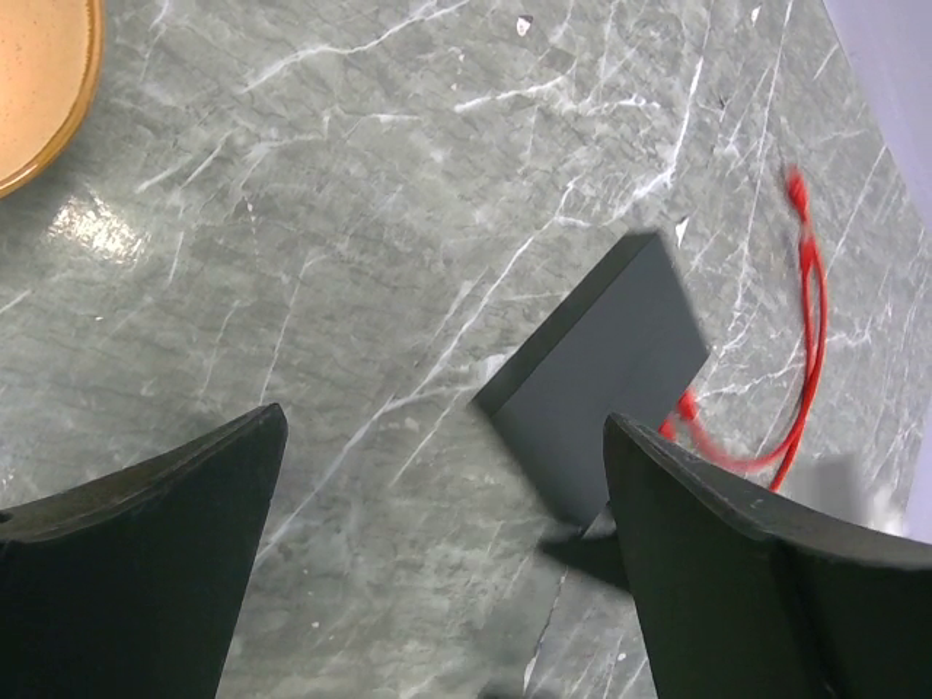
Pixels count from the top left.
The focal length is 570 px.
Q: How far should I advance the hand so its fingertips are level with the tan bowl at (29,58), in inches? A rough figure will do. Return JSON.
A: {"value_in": 2}
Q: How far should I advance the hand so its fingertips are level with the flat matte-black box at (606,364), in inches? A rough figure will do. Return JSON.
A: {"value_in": 5}
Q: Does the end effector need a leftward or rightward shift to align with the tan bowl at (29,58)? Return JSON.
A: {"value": "left"}
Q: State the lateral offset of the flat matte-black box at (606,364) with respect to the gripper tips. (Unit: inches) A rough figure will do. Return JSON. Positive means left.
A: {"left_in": -3}
